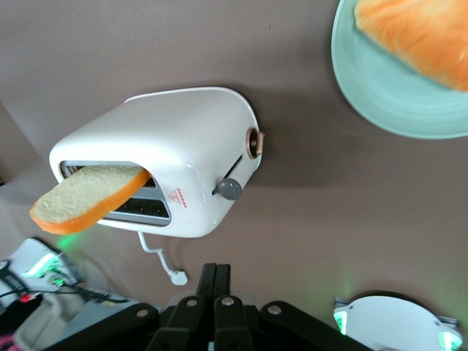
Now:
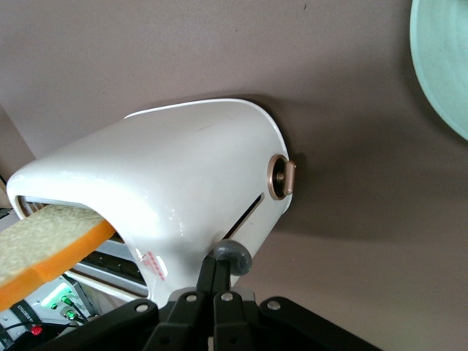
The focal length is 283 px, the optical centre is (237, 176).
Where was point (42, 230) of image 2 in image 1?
[93, 182]
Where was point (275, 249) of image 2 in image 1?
[248, 200]
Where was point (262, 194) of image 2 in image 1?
[242, 154]
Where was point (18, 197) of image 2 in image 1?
[61, 162]
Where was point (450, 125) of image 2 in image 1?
[356, 108]
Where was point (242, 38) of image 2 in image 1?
[225, 43]
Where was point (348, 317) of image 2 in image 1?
[302, 246]
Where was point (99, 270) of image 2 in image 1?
[126, 213]
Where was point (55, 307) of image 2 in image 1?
[42, 276]
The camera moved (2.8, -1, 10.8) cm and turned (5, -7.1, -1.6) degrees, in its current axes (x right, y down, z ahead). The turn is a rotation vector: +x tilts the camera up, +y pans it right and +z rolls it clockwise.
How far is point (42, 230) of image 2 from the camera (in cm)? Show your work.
Same point in image 1: (93, 182)
Lens distortion: small
With the camera's turn undone = (93, 182) rotated by (-5, 7.1, 1.6) degrees = (134, 203)
Disparity in x = 134 - 42 = 92 px
Pixels from centre = 134 - 237 = -103 px
Depth = (focal length × move right - pixels from centre × move ahead) / disparity = (283 × 2.8 - (-103) × 10.8) / 92 = (792.4 - (-1112.4)) / 92 = 1904.8 / 92 = 20.7 cm
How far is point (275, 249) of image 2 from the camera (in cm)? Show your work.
Same point in image 1: (248, 200)
Lens distortion: small
With the camera's turn undone = (248, 200) rotated by (-5, 7.1, 1.6) degrees = (283, 226)
Disparity in y = 226 - 249 = -23 px
Pixels from centre = 226 - 176 = 50 px
Depth = (focal length × move down - pixels from centre × move ahead) / disparity = (283 × (-1) - 50 × 10.8) / (-23) = (-283 - 540) / (-23) = -823 / (-23) = 35.8 cm
